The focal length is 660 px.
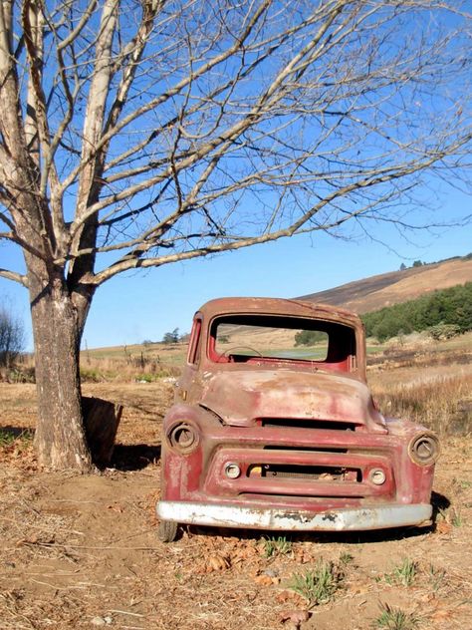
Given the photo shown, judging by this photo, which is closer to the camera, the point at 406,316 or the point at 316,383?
the point at 316,383

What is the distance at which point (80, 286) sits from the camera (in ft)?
21.5

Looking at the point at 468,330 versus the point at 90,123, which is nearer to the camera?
the point at 90,123

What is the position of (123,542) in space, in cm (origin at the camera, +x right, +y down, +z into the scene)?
(-79, 160, 466)

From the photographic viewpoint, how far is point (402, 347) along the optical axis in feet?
117

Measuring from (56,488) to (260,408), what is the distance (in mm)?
2223

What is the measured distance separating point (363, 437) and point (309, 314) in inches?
58.5

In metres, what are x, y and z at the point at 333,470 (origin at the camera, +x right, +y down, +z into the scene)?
(0.66, 1.06, 4.52)

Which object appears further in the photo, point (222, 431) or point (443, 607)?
point (222, 431)

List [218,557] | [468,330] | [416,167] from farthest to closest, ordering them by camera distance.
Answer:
[468,330] > [416,167] > [218,557]

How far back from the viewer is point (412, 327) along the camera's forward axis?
41906 millimetres

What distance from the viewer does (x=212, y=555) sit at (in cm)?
439

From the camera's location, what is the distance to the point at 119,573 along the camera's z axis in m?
4.11

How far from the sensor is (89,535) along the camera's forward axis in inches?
186

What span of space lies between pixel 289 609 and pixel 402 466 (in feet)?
4.45

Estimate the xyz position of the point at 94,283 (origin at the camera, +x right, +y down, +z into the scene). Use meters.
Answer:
(-1.40, -0.31, 6.52)

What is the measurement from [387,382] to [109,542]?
16.0m

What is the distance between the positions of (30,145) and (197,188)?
1.80 m

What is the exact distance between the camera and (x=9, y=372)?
66.3 ft

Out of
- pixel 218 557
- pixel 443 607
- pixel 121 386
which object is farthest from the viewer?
pixel 121 386

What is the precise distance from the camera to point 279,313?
567 cm

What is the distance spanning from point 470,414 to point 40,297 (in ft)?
28.5

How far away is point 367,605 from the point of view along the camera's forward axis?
3658 mm
